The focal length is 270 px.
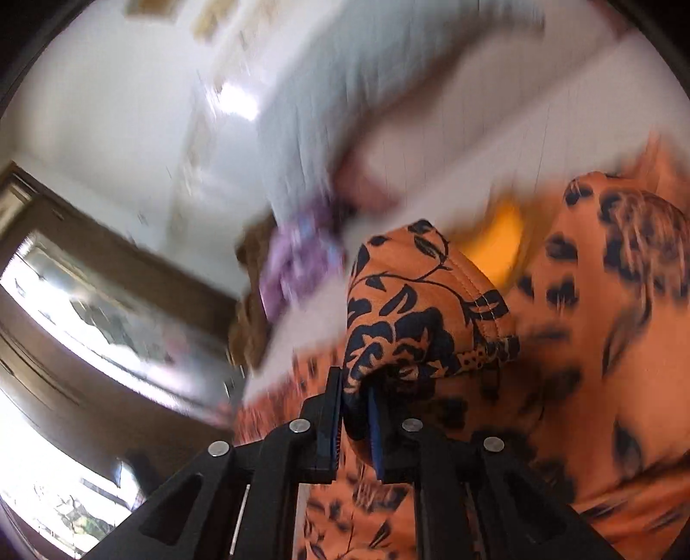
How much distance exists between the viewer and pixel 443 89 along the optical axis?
11.24 inches

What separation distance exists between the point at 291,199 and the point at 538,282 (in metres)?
0.43

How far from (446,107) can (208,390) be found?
46.81 inches

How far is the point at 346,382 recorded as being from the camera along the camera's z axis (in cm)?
9.7

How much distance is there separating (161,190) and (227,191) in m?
0.35

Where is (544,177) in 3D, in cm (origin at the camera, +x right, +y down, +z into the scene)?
(20.1, -13.1, 19.6)

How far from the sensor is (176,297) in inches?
40.01

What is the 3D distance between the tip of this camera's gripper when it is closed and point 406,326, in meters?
0.05

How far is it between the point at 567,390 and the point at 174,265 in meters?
1.36

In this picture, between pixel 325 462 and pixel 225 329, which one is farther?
pixel 225 329

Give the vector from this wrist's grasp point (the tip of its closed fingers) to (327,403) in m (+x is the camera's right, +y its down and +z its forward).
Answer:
(-0.009, -0.001, -0.041)

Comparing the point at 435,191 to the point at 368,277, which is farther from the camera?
the point at 435,191

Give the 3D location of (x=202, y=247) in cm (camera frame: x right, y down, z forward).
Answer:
(-69.0, -26.3, 108.8)

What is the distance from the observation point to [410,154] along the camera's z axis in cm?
38.8

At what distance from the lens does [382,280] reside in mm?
108

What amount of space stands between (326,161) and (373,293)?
1.241 feet

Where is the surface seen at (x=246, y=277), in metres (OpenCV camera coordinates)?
(-0.513, -0.128, 1.237)

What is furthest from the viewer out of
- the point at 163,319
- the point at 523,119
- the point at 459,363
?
the point at 163,319

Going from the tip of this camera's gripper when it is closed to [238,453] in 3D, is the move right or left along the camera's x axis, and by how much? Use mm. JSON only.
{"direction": "left", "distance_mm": 35}

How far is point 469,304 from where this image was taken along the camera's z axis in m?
0.10

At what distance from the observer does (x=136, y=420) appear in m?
0.69

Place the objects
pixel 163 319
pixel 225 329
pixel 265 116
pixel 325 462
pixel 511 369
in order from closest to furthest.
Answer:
1. pixel 325 462
2. pixel 511 369
3. pixel 265 116
4. pixel 163 319
5. pixel 225 329

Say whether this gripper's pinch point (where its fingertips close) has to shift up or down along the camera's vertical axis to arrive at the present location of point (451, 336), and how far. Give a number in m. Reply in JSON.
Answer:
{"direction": "up", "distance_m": 0.024}

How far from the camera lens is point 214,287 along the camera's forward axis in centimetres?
115.7

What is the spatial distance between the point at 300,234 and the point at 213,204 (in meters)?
0.64

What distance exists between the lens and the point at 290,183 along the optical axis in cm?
43.9

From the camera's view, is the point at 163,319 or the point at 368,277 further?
the point at 163,319
